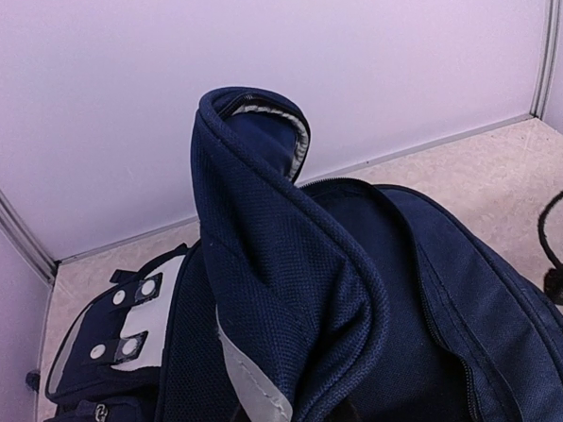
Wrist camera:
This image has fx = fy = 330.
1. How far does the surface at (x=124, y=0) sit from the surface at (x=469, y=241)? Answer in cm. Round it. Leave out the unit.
46
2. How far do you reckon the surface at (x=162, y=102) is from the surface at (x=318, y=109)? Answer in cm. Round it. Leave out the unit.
25
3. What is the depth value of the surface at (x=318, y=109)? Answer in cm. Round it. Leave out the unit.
53
